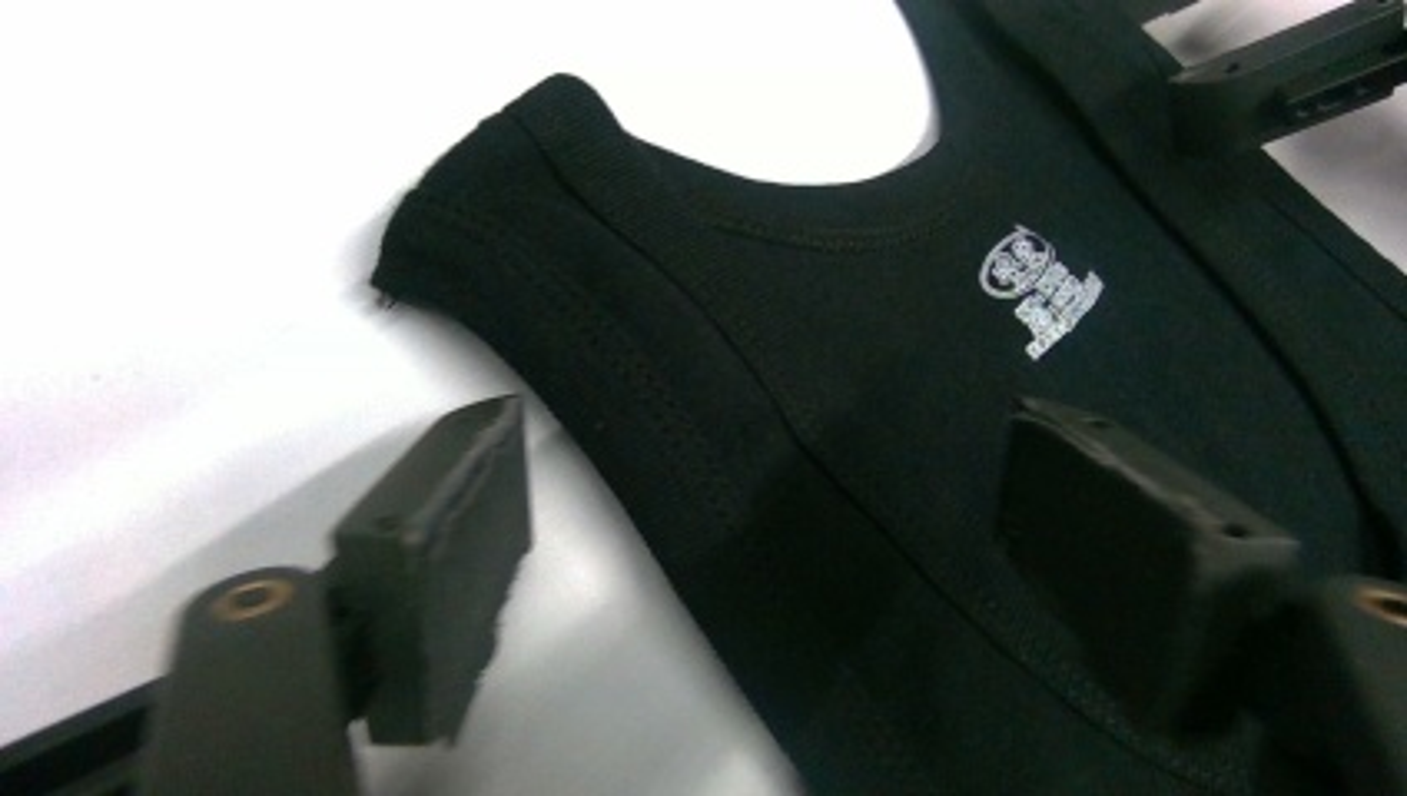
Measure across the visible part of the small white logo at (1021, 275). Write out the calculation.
True size ≈ 2.4 cm
Edges: (993, 247), (1073, 326)
Size in the image = √((1073 − 993)² + (326 − 247)²) = 112 px
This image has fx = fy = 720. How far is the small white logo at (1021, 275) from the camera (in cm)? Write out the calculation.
Depth = focal length × true size / size in the image = 720 × 2.4 / 112 = 15.4 cm
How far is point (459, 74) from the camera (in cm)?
13.6
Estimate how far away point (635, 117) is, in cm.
14.4
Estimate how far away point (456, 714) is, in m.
0.070
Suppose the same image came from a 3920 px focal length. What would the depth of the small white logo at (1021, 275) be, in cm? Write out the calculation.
Depth = focal length × true size / size in the image = 3920 × 2.4 / 112 = 84.0 cm
